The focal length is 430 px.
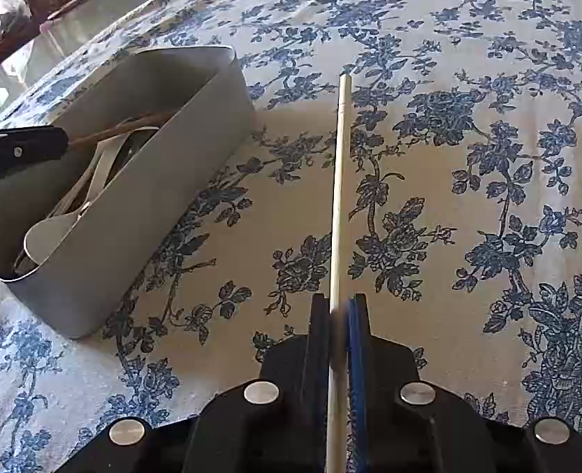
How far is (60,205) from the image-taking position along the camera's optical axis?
0.266 m

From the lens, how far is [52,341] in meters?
0.214

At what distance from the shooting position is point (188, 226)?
247 millimetres

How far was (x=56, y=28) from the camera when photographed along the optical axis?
2.527ft

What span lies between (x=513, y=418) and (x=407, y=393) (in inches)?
3.56

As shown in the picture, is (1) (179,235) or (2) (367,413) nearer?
(2) (367,413)

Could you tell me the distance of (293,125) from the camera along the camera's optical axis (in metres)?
0.288

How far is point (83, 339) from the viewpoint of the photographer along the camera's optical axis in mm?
210

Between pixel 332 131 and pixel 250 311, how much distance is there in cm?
13.4

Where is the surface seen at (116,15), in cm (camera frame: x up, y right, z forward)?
(38.6, -32.6, 65.8)

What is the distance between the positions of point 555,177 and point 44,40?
93.1cm

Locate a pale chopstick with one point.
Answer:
(339, 186)

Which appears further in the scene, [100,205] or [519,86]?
[519,86]

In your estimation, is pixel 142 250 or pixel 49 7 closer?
pixel 142 250

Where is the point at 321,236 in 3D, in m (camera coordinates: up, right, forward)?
(0.000, 0.015, 0.217)

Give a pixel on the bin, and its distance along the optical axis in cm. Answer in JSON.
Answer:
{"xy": [173, 179], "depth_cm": 23.8}

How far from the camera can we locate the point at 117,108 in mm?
319

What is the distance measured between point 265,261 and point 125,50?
1.343ft

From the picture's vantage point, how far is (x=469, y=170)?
22.2 cm
